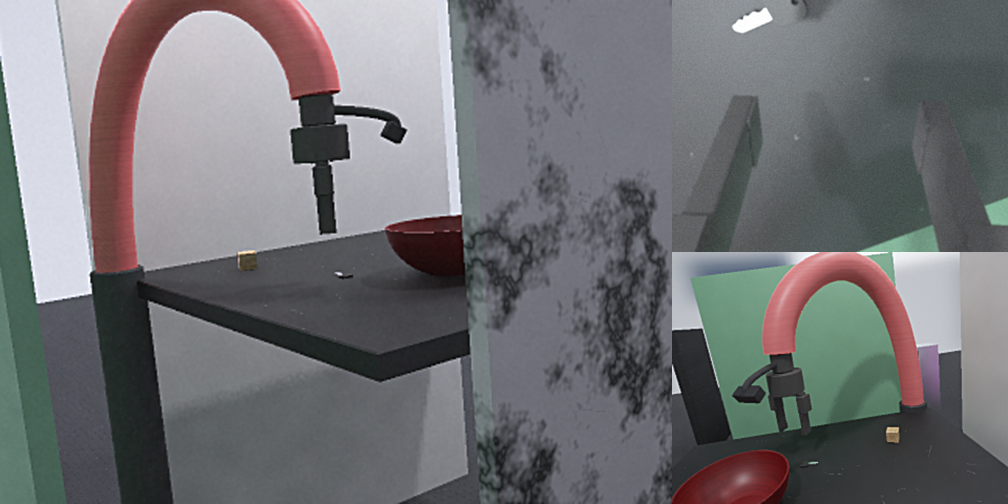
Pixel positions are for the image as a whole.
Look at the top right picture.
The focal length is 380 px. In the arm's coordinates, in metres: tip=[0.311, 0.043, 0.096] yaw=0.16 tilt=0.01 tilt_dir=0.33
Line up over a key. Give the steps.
Key: pixel (776, 8)
Going straight down, the gripper lands at: (838, 37)
Gap right in the image ≈ -0.033 m
Gap up in the image ≈ 0.019 m
Image right, in the arm's axes = (cos(yaw), sin(yaw)) = (cos(0.16), sin(0.16)) = (0.987, 0.159)
Image up, in the arm's axes = (-sin(yaw), cos(yaw)) = (-0.159, 0.987)
Move = gap right × image right + gap up × image up = -0.033 × (0.987, 0.159) + 0.019 × (-0.159, 0.987) = (-0.036, 0.014) m
Target = tip + move = (0.311, 0.043) + (-0.036, 0.014) = (0.275, 0.057) m
Distance to move = √((-0.036)² + 0.014²) = 0.039 m
Already lined up (within 0.02 m)? 0.039 ≥ 0.02, so no
